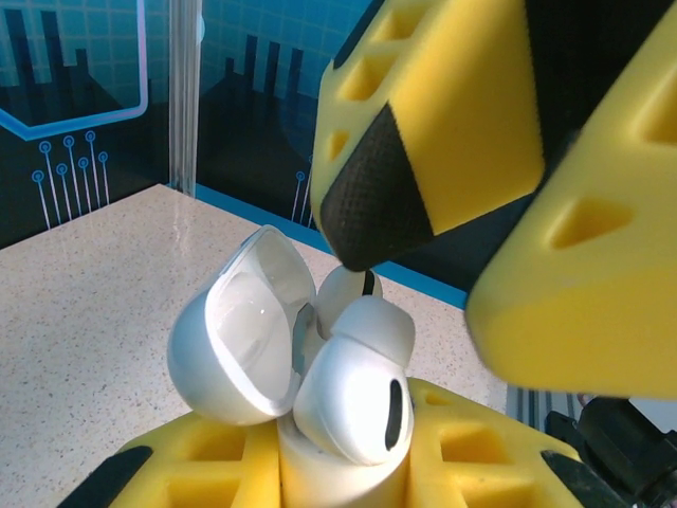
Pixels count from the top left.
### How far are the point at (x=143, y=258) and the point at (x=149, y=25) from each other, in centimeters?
Roughly 38.0 centimeters

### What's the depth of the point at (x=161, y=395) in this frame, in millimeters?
Roughly 437 millimeters

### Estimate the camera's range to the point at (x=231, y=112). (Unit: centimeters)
Roughly 76.6 centimeters

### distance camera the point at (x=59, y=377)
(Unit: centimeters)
Roughly 42.8 centimeters

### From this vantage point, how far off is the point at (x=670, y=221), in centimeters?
Roughly 3.2 centimeters

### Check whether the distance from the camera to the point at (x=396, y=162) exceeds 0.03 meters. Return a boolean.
True

